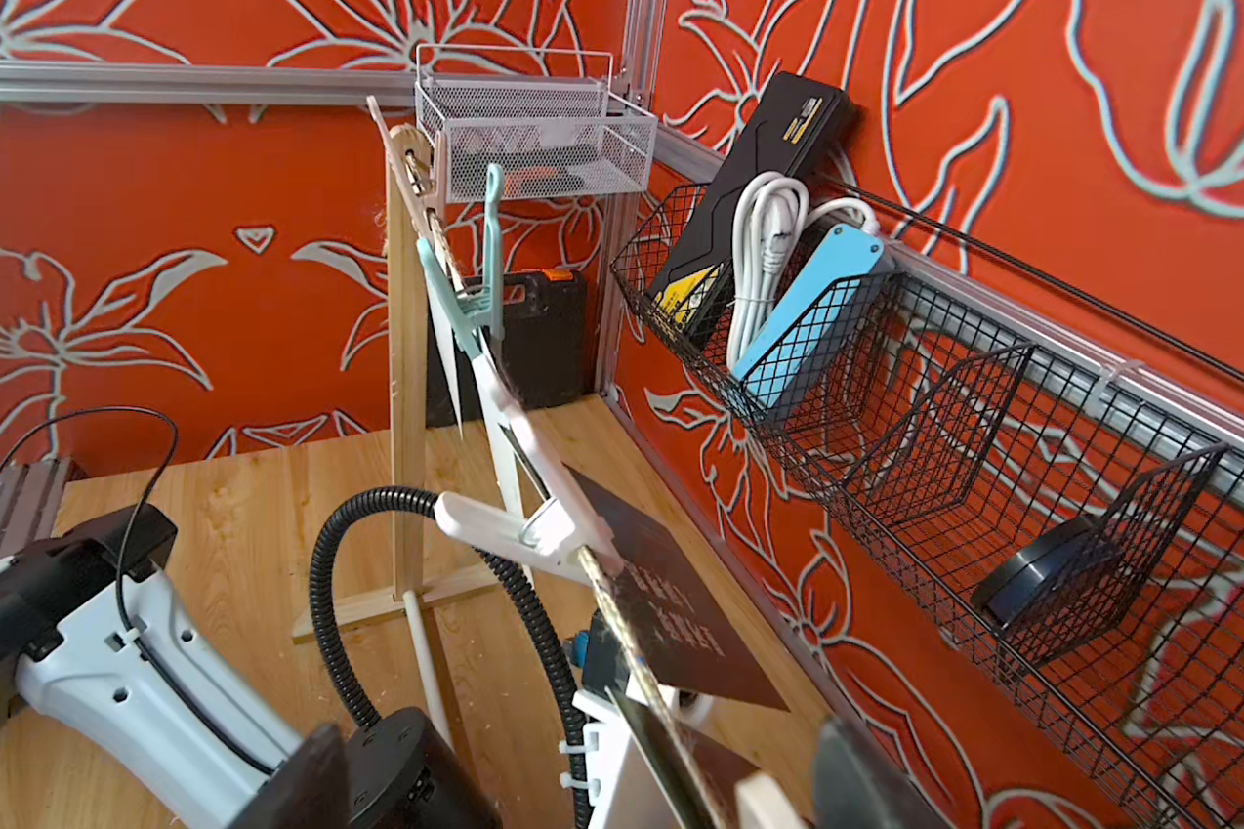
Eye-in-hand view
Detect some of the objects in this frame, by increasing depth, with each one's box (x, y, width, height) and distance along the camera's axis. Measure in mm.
1. black tape roll: [973, 514, 137, 114], 367 mm
2. blue power strip: [732, 223, 158, 199], 506 mm
3. white coiled cable: [726, 171, 153, 198], 522 mm
4. wooden stand: [294, 124, 203, 603], 679 mm
5. white mesh basket: [415, 46, 242, 156], 729 mm

